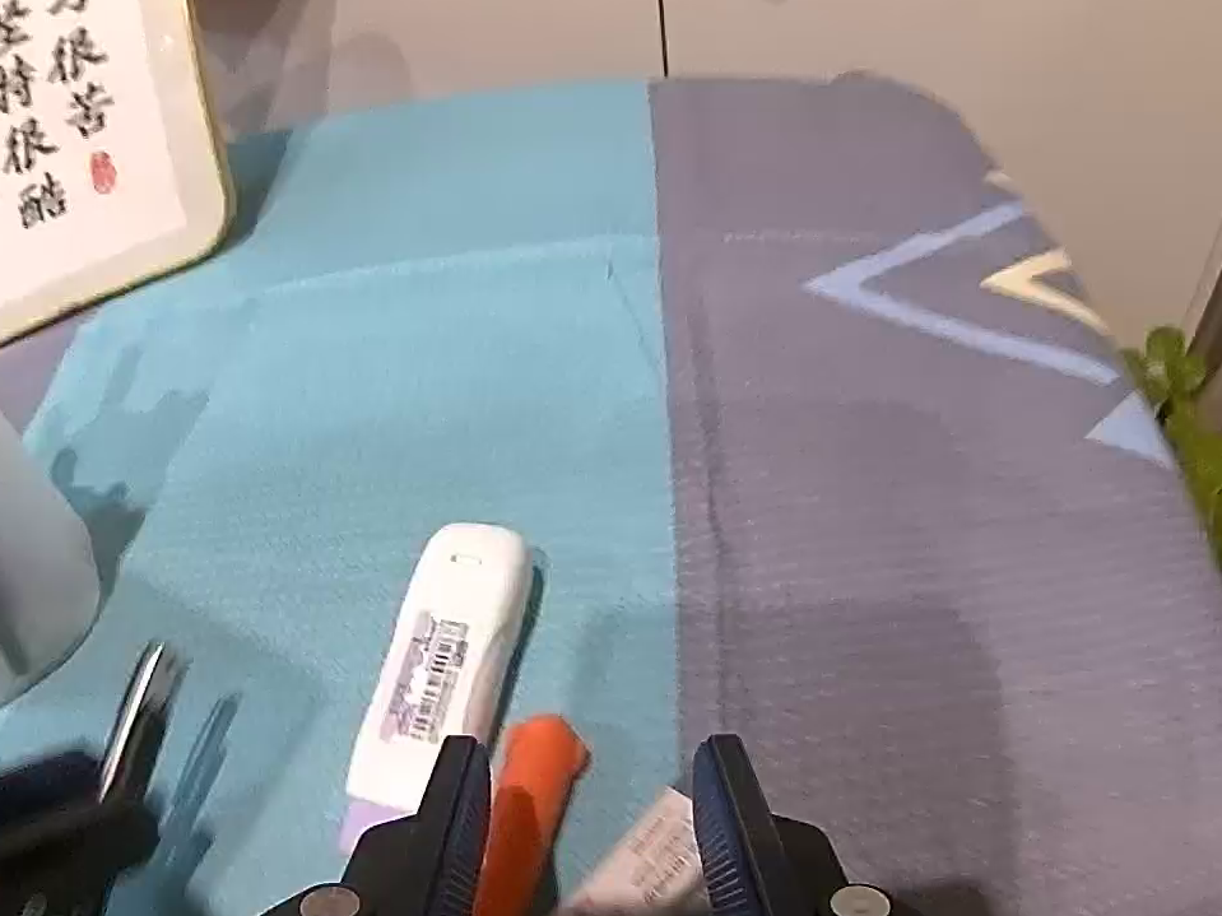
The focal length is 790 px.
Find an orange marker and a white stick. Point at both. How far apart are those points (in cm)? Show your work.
Orange marker: at (524, 831), depth ≈ 14.1 cm
White stick: at (455, 665), depth ≈ 15.6 cm
Gap across the image ≈ 3.3 cm
Depth gap = 15.6 - 14.1 = 1.5 cm
Distance = sqrt(gap across the image^2 + depth gap^2) = sqrt(3.3^2 + 1.5^2) = 3.6 cm
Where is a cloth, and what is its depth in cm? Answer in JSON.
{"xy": [914, 475], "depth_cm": 19.3}
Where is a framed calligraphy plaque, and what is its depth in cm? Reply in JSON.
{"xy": [45, 92], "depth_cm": 24.9}
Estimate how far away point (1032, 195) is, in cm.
53.4
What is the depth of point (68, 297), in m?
0.30
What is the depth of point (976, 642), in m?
0.16
